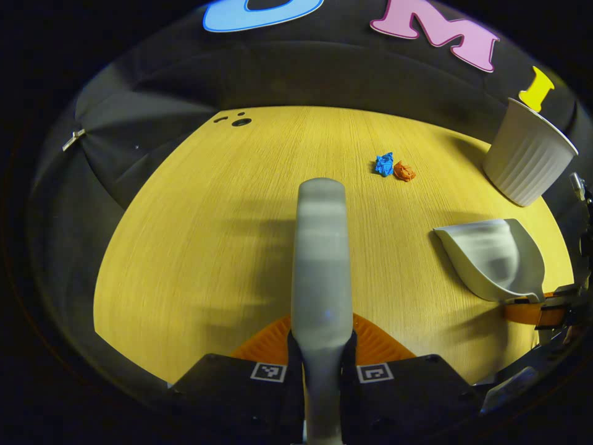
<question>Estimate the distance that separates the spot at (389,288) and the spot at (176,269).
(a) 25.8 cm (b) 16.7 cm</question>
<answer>(a)</answer>
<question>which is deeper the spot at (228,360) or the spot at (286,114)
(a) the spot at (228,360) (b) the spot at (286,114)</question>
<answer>(b)</answer>
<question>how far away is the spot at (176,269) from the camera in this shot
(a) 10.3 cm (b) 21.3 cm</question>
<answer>(b)</answer>
